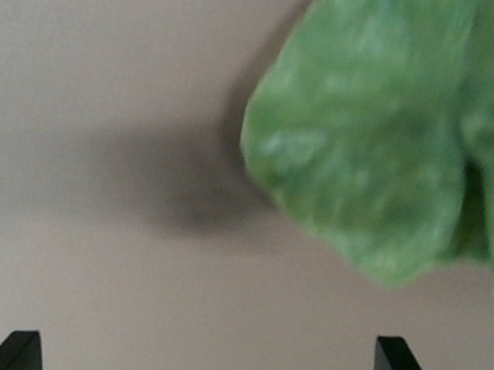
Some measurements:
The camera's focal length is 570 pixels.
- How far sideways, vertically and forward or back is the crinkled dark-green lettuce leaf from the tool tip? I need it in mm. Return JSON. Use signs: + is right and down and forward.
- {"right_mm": 71, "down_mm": -76, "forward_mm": -2}
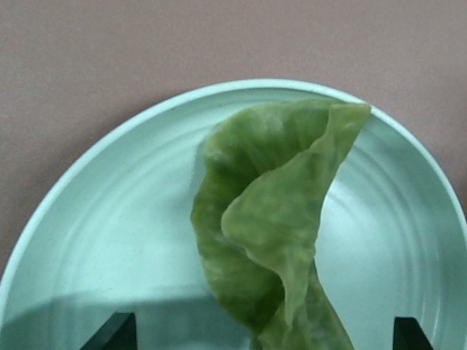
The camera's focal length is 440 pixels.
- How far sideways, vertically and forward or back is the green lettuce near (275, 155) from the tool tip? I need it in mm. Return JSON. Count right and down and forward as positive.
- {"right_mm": 3, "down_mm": -68, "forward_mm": 21}
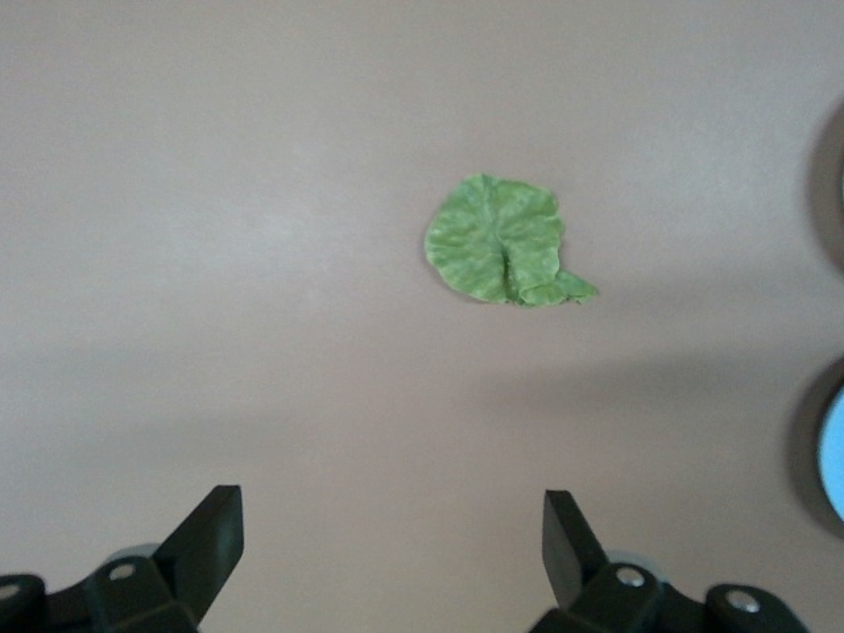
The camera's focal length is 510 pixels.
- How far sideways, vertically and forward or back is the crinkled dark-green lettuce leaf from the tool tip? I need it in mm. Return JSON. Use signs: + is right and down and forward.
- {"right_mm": 66, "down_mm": -110, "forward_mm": 274}
